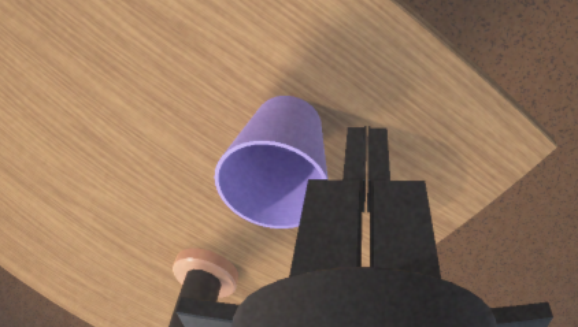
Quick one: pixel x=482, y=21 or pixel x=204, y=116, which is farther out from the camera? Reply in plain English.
Looking at pixel x=204, y=116 and pixel x=482, y=21, the one further back is pixel x=482, y=21.
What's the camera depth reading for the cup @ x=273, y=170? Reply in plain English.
The z-distance from the camera to the cup @ x=273, y=170 is 14.9 in.
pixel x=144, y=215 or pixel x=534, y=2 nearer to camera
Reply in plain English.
Of pixel x=144, y=215 and pixel x=534, y=2, the one in front from the camera's view is pixel x=144, y=215.
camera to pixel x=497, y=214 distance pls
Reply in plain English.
The distance from the camera to pixel x=497, y=214 is 49.1 in.
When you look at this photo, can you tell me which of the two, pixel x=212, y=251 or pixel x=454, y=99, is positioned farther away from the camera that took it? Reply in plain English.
Of pixel x=212, y=251 and pixel x=454, y=99, the one with the larger depth is pixel x=212, y=251.
